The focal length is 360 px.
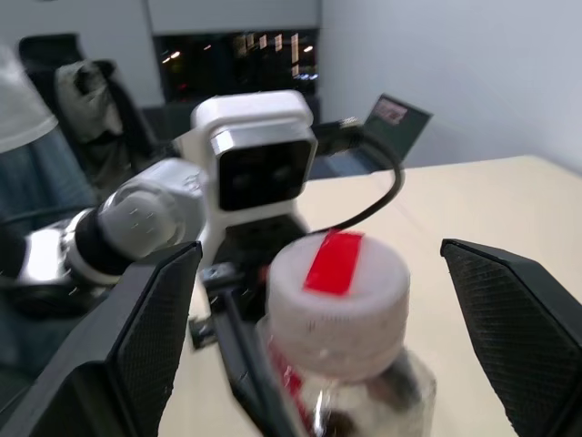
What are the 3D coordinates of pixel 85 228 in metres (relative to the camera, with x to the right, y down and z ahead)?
(-0.148, 0.006, 0.262)

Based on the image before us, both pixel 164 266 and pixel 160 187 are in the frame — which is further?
pixel 160 187

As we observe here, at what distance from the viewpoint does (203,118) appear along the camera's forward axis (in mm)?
150

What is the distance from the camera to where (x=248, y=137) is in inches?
5.63

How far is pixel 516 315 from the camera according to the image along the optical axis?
7.1cm

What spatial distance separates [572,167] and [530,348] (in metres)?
0.864

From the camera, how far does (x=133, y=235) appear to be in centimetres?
25.4

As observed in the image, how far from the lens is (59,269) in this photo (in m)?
0.274

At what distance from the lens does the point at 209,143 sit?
14.7cm

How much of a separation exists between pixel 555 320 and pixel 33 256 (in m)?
0.329

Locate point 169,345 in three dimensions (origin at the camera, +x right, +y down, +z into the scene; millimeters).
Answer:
(-25, 27, 77)

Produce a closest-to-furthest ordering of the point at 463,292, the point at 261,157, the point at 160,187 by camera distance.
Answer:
the point at 463,292
the point at 261,157
the point at 160,187

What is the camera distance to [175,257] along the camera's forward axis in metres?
0.086

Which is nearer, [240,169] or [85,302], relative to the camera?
[240,169]

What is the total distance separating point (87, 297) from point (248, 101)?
0.225 m

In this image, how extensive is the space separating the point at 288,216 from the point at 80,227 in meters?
0.179

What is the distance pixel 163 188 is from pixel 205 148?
11.2 centimetres

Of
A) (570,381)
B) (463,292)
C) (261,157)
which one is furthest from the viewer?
(261,157)

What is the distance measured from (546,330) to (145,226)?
0.784 feet

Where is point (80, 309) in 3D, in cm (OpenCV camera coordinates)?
(-16.8, 7.3, 28.9)

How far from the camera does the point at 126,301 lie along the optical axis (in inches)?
2.63

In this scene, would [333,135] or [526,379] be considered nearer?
[526,379]

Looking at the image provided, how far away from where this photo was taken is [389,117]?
1072 millimetres
